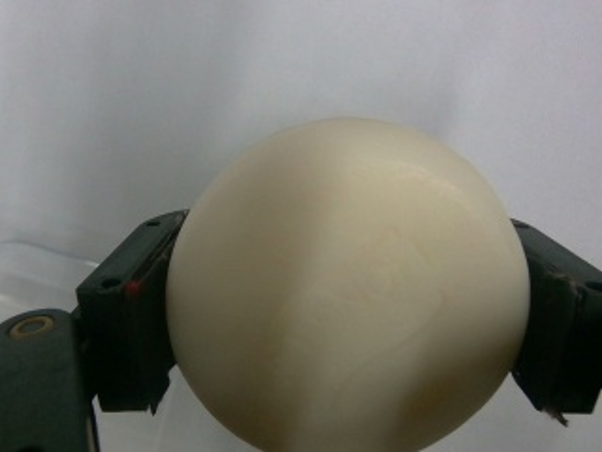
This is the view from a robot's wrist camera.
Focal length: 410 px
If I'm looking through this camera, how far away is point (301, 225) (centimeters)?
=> Its depth is about 6.9 centimeters.
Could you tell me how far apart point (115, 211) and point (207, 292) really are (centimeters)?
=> Somewhere around 8.4 centimeters.
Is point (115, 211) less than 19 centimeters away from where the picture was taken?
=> yes
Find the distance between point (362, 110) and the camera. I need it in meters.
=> 0.132 meters.
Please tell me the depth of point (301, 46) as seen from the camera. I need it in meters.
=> The depth is 0.127 meters.
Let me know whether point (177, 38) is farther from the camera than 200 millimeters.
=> no
